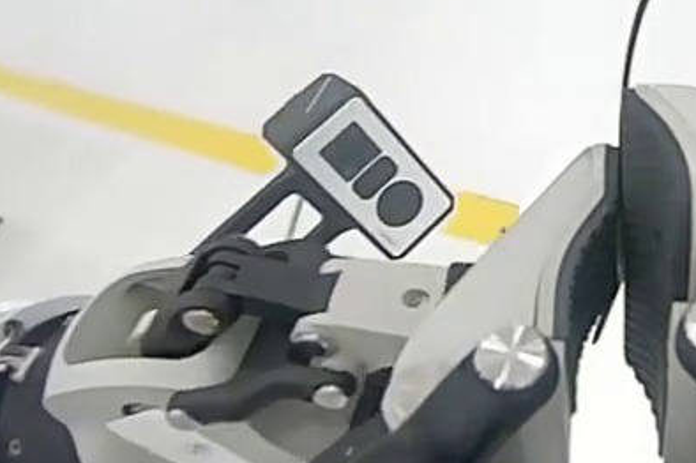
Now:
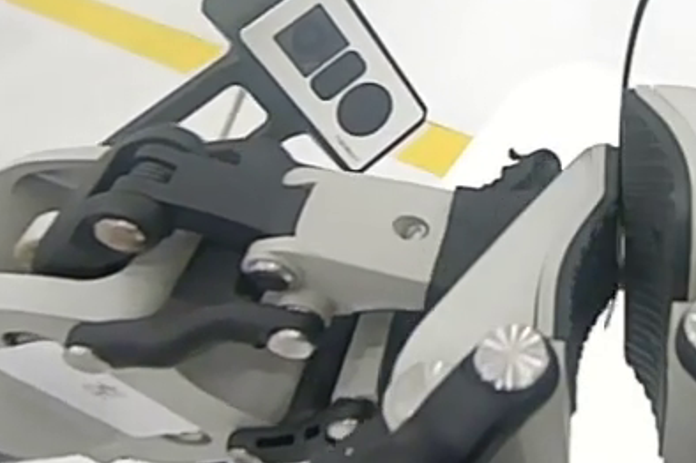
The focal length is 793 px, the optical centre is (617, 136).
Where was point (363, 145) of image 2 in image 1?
[401, 233]
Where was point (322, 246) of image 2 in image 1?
[349, 318]
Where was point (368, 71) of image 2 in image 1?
[400, 172]
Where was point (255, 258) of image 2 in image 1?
[300, 332]
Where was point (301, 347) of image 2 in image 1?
[339, 399]
